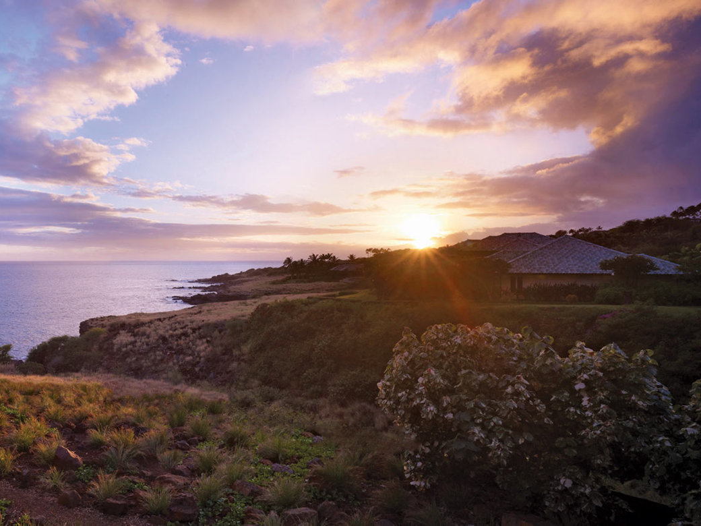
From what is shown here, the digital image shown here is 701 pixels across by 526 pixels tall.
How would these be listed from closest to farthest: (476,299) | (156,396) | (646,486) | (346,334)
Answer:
(646,486) < (156,396) < (346,334) < (476,299)

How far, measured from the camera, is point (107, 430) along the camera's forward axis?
423 inches

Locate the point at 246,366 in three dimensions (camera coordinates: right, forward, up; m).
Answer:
(-7.11, 26.87, -7.08)

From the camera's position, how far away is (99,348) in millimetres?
36584

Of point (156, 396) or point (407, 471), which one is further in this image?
point (156, 396)

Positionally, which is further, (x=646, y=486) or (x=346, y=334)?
(x=346, y=334)

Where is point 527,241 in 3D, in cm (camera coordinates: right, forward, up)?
(2022, 4504, 246)

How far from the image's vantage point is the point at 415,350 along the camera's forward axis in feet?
27.1

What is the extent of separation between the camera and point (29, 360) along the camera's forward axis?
34958 mm

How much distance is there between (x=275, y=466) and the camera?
9901mm

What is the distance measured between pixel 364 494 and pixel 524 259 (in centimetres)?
2906

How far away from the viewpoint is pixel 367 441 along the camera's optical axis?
42.5 ft

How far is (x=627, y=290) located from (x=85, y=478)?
97.1 ft

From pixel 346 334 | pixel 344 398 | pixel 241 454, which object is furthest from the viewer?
pixel 346 334

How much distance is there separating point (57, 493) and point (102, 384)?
509 inches

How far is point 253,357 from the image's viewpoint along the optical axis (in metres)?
27.9

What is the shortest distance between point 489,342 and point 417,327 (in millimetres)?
15132

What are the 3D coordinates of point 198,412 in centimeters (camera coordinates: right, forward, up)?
(-564, 1462, -556)

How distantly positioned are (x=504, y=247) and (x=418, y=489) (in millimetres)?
40217

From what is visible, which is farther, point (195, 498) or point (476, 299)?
point (476, 299)

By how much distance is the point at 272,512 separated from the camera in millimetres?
7179

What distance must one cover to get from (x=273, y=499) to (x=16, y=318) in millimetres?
86531

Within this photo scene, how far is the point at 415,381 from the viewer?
818 centimetres
